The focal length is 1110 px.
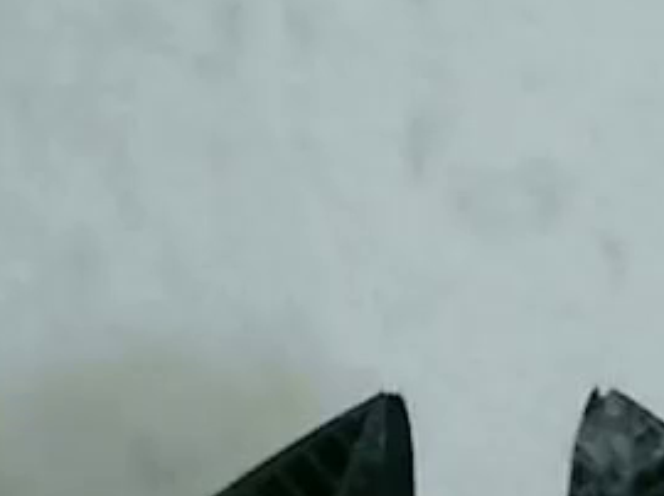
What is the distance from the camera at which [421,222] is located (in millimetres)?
181

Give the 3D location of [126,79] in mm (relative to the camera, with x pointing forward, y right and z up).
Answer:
(176, -30, 25)

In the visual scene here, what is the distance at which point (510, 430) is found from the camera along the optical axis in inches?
6.91

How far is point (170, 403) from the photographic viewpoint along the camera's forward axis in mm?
165

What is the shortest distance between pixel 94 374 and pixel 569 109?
9.1cm

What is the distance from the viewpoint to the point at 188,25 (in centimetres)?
18.1

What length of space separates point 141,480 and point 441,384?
0.155 feet

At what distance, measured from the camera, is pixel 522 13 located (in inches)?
7.70

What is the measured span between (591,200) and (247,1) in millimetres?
66

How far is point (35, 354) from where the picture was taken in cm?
16.2

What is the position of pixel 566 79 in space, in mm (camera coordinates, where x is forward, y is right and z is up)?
(194, 41, 30)

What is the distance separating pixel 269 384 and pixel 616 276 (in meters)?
0.06

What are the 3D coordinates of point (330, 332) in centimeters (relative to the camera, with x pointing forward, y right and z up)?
(17.3, 0.0, -1.3)

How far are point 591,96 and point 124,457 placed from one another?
0.10 meters

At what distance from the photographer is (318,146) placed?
0.590 ft

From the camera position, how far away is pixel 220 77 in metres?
0.18

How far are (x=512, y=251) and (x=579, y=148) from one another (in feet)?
0.08

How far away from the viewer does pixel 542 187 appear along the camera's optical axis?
18.8cm
